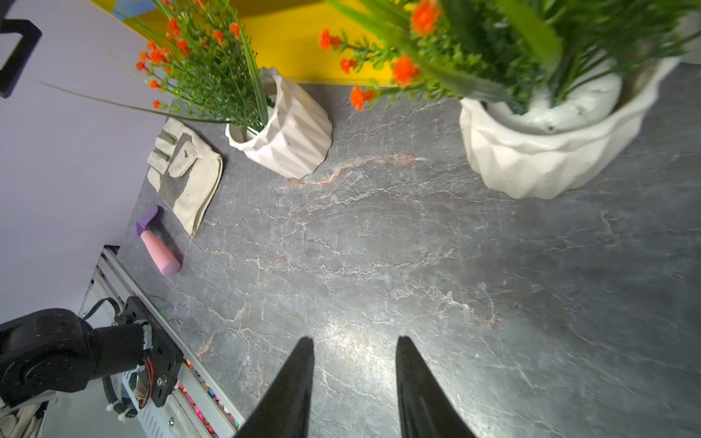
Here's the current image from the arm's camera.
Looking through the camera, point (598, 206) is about 16.2 cm away.
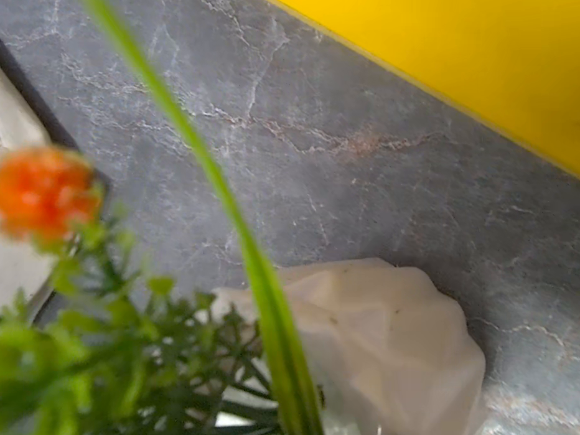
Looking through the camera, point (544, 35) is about 13.6 cm away.
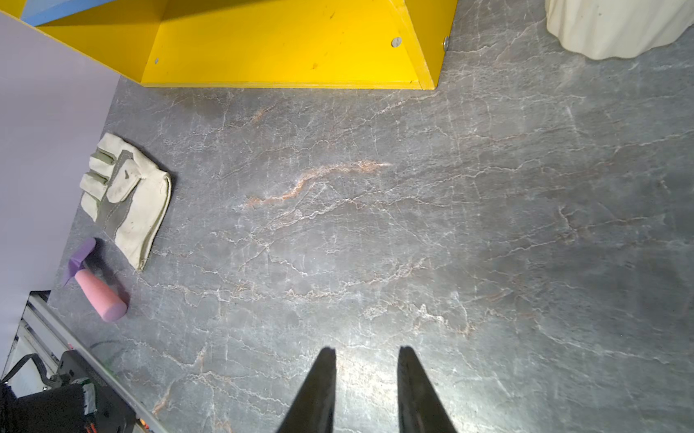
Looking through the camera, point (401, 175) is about 22.8 cm away.
